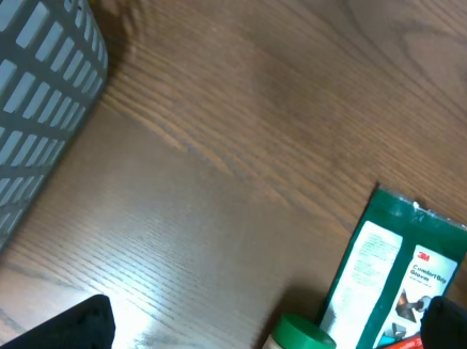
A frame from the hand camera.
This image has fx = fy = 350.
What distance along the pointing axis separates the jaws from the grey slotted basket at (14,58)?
~129mm
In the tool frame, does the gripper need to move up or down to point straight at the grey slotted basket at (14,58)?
up
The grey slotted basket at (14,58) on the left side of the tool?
yes
